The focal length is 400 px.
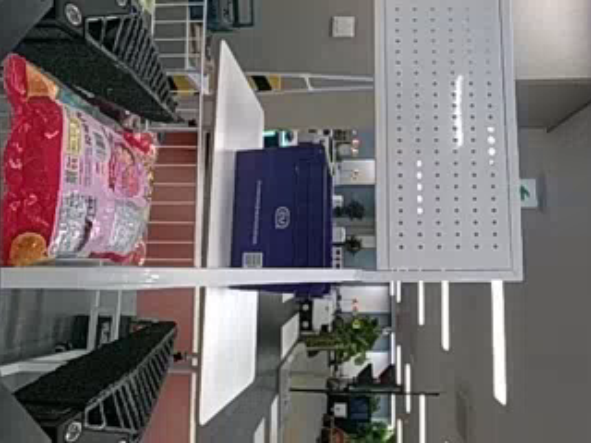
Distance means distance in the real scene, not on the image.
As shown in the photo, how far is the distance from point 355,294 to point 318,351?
5.106ft

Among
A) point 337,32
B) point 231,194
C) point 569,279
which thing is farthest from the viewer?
point 569,279

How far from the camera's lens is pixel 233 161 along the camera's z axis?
1467mm

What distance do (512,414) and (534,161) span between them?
2.27 m

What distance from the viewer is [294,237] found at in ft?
4.49

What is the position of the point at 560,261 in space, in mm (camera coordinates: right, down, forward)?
(1864, 281, 2641)

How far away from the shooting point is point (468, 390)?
15.265 ft

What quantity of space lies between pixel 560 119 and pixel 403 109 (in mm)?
2714

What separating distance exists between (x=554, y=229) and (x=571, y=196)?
313 millimetres

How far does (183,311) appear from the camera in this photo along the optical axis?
1834mm

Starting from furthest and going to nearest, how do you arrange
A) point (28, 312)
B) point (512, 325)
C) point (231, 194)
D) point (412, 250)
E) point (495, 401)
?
point (495, 401) → point (512, 325) → point (28, 312) → point (231, 194) → point (412, 250)

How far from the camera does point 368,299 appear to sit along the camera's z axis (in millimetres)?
8904

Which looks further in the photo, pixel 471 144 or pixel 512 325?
pixel 512 325

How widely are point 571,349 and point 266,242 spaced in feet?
7.78

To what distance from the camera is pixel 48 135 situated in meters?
0.37

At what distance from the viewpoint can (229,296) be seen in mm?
1437

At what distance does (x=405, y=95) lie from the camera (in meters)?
0.54

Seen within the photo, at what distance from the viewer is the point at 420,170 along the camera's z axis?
52.6 centimetres

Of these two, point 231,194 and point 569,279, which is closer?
point 231,194

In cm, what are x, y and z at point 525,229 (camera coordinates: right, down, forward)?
(193.9, 7.1, 320.1)

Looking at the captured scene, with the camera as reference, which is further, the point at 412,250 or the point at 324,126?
the point at 324,126

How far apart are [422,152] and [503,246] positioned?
16.5cm

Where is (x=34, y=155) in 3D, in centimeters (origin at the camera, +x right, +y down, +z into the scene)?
(-22.4, -5.7, 36.6)
